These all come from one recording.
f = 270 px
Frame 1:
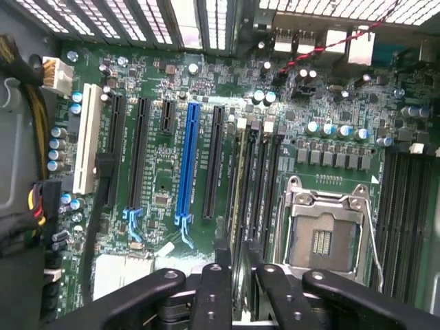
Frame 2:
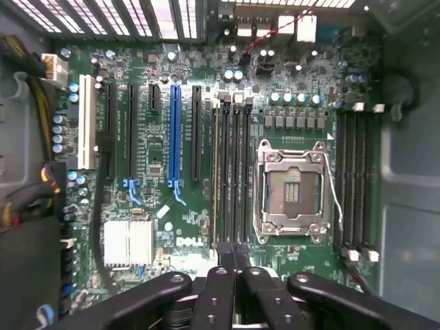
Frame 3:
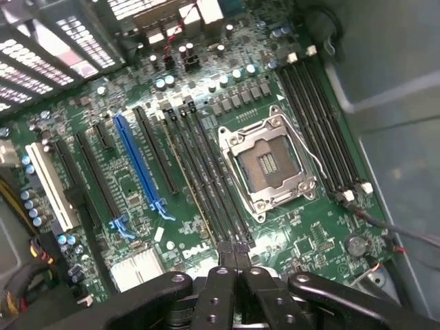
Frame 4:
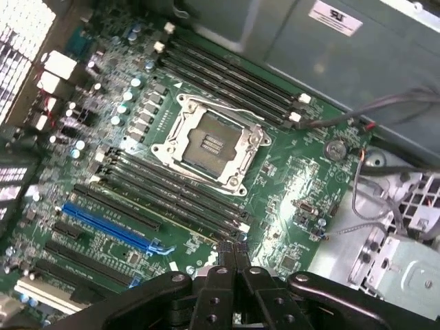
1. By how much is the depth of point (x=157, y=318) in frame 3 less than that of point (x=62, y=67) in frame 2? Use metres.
0.149 meters
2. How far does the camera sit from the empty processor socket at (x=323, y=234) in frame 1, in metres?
0.222 meters
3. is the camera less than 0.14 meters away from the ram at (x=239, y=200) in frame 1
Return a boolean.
false
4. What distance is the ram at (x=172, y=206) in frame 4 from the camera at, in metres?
0.267 meters
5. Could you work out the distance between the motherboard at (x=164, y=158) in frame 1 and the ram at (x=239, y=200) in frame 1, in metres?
0.071 meters
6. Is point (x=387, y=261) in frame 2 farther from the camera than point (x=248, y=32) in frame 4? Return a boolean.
true
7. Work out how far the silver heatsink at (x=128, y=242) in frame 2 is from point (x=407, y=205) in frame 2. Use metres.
0.258 meters
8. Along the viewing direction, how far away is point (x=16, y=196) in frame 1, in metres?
0.202 meters
